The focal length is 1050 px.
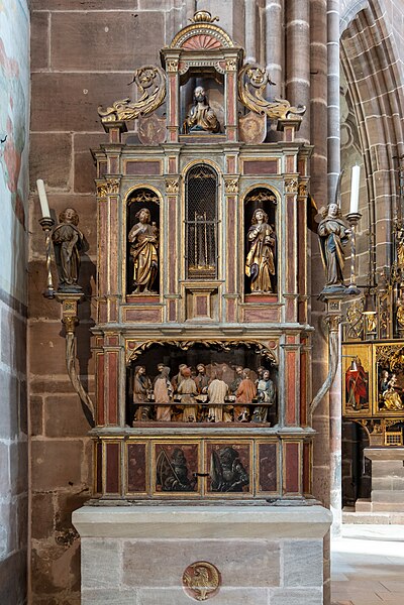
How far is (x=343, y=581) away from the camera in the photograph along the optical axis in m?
8.97

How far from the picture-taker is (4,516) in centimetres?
670

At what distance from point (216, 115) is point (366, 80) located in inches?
380

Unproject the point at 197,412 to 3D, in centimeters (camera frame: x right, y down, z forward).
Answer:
(-3, 75, 716)

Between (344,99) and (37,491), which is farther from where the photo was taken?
(344,99)

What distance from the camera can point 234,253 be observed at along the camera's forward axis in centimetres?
704

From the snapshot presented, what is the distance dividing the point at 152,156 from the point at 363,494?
10541 millimetres

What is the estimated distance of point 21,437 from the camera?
7.30 metres

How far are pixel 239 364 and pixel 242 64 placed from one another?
84.5 inches

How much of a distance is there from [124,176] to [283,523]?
2.52m

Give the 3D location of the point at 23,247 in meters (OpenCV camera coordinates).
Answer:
(-1.26, -0.39, 7.46)

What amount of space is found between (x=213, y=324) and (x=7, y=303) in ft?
4.46

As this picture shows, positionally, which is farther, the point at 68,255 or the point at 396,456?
the point at 396,456

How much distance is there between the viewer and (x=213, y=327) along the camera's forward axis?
6.94 metres

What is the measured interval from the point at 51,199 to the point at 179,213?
1.15 meters

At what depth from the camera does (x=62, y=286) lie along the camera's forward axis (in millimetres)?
7051

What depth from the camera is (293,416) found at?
6957 millimetres

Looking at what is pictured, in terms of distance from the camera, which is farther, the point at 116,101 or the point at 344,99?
the point at 344,99

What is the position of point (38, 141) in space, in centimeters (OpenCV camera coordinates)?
(-120, -118, 774)

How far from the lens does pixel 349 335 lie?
16.2 m

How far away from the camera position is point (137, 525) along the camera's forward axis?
21.4 feet
